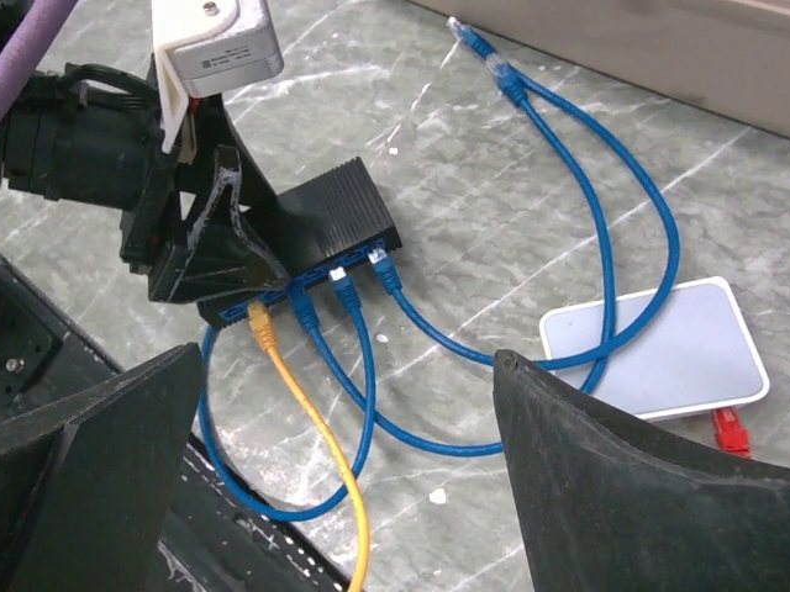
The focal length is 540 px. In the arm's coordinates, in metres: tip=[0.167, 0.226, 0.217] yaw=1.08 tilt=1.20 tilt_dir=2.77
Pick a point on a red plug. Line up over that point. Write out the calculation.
Red plug: at (728, 432)
Going straight down, the gripper lands at: (455, 420)
Offset right in the image ≈ 0.143 m
Offset up in the image ≈ -0.012 m
Image right, in the arm's axes = (cos(yaw), sin(yaw)) = (cos(1.08), sin(1.08)) = (0.471, 0.882)
Image up, in the arm's axes = (-sin(yaw), cos(yaw)) = (-0.882, 0.471)
Move = offset right × image right + offset up × image up = 0.143 × (0.471, 0.882) + (-0.012) × (-0.882, 0.471) = (0.078, 0.120) m
Target = tip + move = (0.167, 0.226) + (0.078, 0.120) = (0.245, 0.346) m
Distance to move = √(0.078² + 0.120²) = 0.143 m
Lined up already (within 0.02 m)? 0.143 ≥ 0.02, so no
